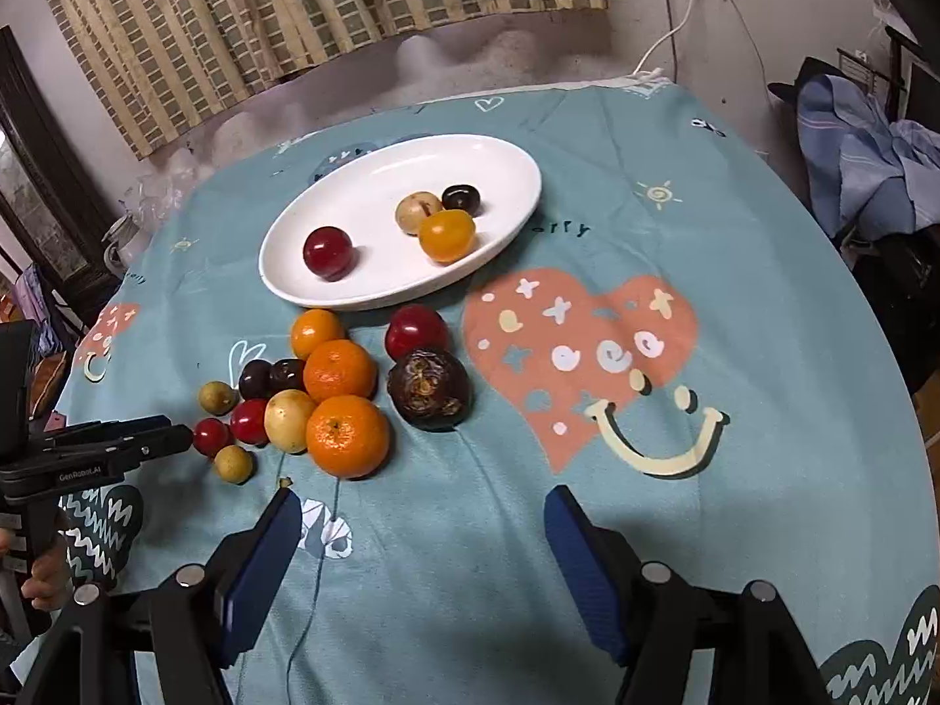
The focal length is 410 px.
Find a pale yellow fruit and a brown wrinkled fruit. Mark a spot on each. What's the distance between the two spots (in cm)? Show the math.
Pale yellow fruit: pixel (286, 414), depth ≈ 22.7 cm
Brown wrinkled fruit: pixel (429, 384), depth ≈ 21.1 cm
Difference across the image ≈ 8.5 cm
Depth difference = 22.7 − 21.1 = 1.6 cm
Distance = √(difference across the image² + depth difference²) = √(8.5² + 1.6²) = 8.6 cm
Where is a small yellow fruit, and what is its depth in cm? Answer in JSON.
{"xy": [235, 464], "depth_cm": 23.7}
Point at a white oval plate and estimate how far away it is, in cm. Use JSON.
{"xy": [359, 194], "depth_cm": 38.9}
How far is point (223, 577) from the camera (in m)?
0.072
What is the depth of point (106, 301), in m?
1.329
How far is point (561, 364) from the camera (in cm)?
22.1
